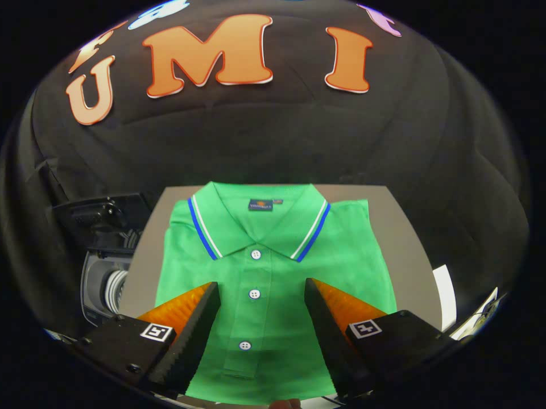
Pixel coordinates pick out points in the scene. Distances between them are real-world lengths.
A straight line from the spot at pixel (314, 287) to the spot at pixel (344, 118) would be 61.9 cm long.
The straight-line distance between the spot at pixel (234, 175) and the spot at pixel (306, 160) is 27.5 cm.
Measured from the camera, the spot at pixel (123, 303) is 12.8 cm away.
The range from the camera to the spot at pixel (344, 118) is 54.2 cm.
